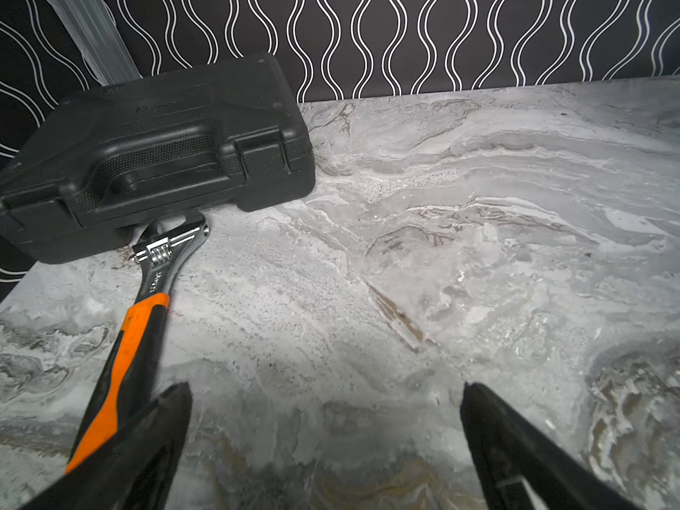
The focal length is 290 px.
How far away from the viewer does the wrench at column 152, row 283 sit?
Somewhere near 19.2 cm.
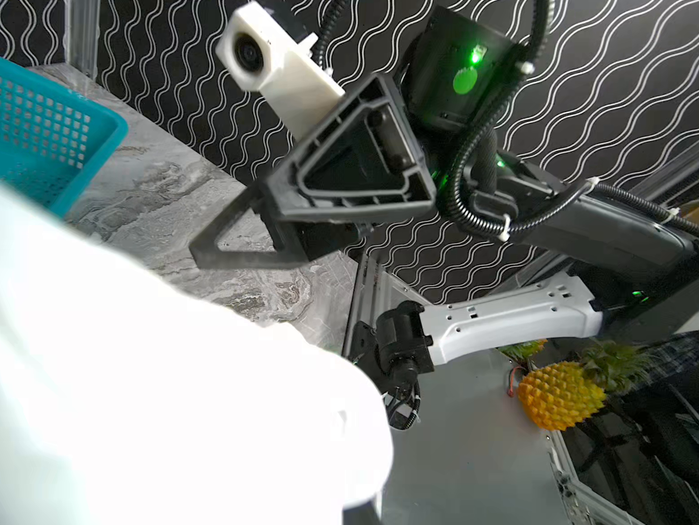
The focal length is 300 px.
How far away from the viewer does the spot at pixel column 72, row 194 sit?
Somewhere near 29.0 cm.
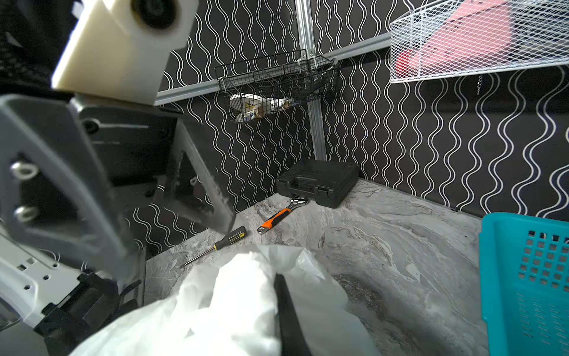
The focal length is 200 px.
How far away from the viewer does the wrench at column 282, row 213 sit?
Somewhere near 61.8 cm.
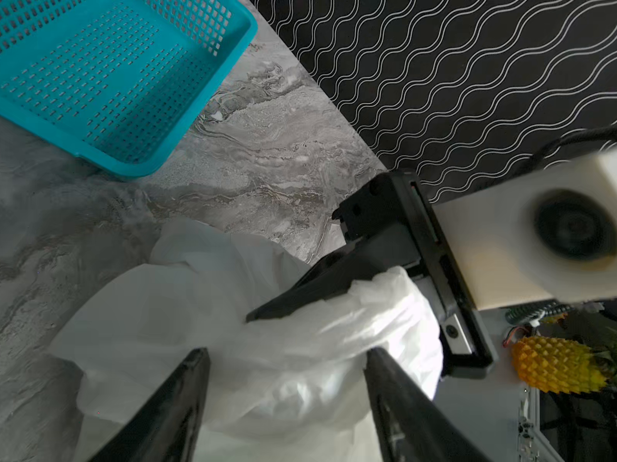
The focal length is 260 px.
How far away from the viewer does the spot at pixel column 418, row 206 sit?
Somewhere near 13.9 cm.
